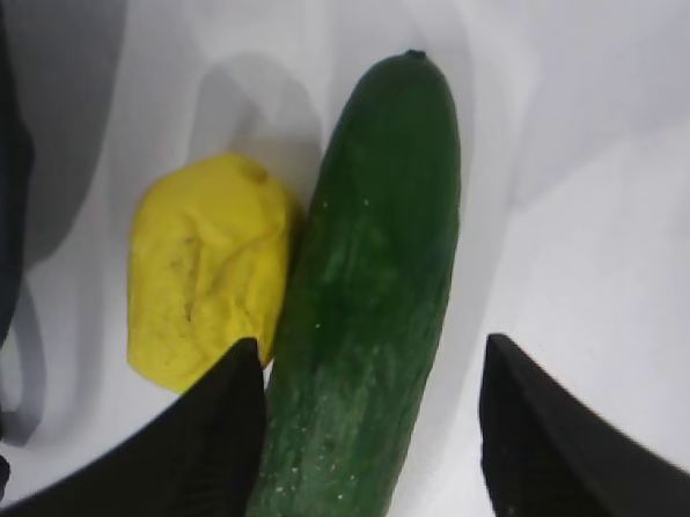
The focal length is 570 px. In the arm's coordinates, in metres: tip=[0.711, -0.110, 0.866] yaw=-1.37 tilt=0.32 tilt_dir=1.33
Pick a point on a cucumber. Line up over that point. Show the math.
Cucumber: at (368, 288)
Spot straight below the gripper: (403, 312)
Gap right in the picture ~ -0.009 m
Gap up in the picture ~ 0.007 m
Picture right, in the arm's axes = (cos(yaw), sin(yaw)) = (cos(-1.37), sin(-1.37)) = (0.199, -0.980)
Picture up, in the arm's axes = (-sin(yaw), cos(yaw)) = (0.980, 0.199)
Move = gap right * picture right + gap up * picture up = -0.009 * (0.199, -0.980) + 0.007 * (0.980, 0.199) = (0.005, 0.010) m
Goal = tip + move = (0.711, -0.110) + (0.005, 0.010) = (0.716, -0.100) m
Distance to move = sqrt(0.005**2 + 0.010**2) = 0.011 m
Lined up before moving (within 0.02 m)? 0.011 < 0.02, so yes
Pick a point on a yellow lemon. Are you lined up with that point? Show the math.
Yellow lemon: at (217, 222)
Spot straight below the gripper: (403, 312)
Gap right in the picture ~ -0.056 m
Gap up in the picture ~ 0.022 m
Picture right, in the arm's axes = (cos(yaw), sin(yaw)) = (cos(-1.37), sin(-1.37)) = (0.199, -0.980)
Picture up, in the arm's axes = (-sin(yaw), cos(yaw)) = (0.980, 0.199)
Move = gap right * picture right + gap up * picture up = -0.056 * (0.199, -0.980) + 0.022 * (0.980, 0.199) = (0.010, 0.059) m
Goal = tip + move = (0.711, -0.110) + (0.010, 0.059) = (0.721, -0.051) m
Distance to move = sqrt(0.010**2 + 0.059**2) = 0.060 m
Lined up (within 0.02 m)? 0.060 >= 0.02, so no
